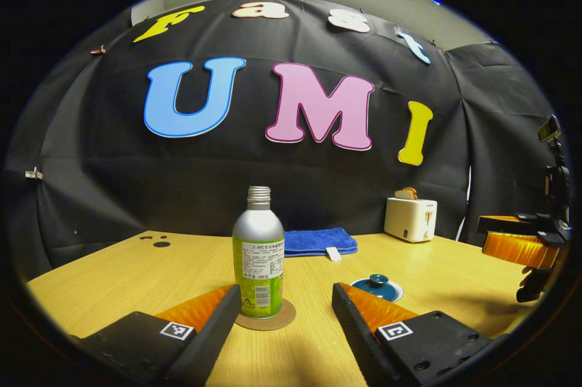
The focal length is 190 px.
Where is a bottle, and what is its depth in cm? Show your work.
Pixel: (256, 232)
Opposite edges: (233, 253), (284, 251)
Size in the image = √((284 − 233)² + (253 − 251)²) = 51 px
True size ≈ 6.1 cm
Depth = focal length × true size / size in the image = 190 × 6.1 / 51 = 22.7 cm
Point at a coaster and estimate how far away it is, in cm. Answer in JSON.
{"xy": [283, 318], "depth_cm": 22.1}
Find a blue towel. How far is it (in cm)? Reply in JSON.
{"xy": [307, 243], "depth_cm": 52.5}
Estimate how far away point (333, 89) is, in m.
0.57
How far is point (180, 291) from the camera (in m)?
0.26
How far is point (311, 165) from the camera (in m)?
0.61
